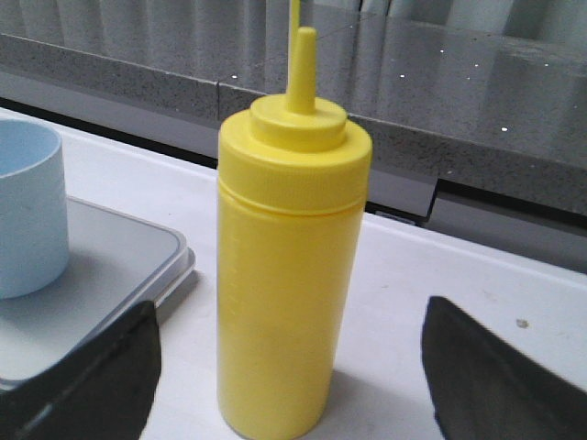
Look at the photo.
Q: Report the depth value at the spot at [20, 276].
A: 247mm.
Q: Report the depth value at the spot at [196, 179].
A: 469mm.
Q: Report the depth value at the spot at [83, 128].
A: 552mm.
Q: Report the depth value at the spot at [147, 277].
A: 284mm.
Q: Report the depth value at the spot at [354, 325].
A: 313mm.
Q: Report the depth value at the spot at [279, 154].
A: 157mm.
